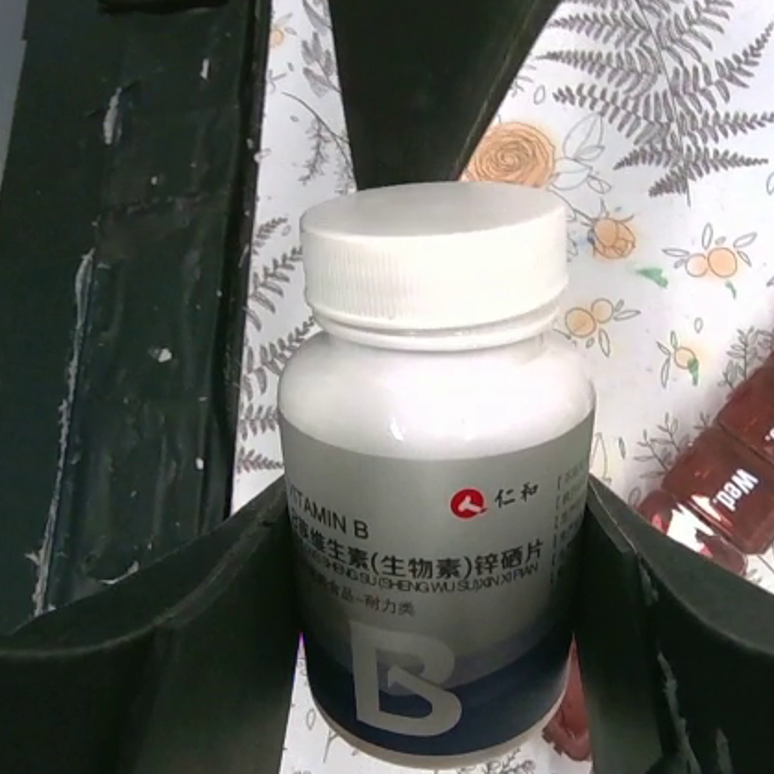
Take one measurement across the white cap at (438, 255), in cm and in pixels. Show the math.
True size ≈ 3.7 cm
Edge pixels: (303, 265), (567, 247)
Size in the image = √((567 − 303)² + (265 − 247)²) = 265 px
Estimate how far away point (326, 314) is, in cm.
10.2
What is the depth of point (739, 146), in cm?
29.8
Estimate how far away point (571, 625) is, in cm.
12.6
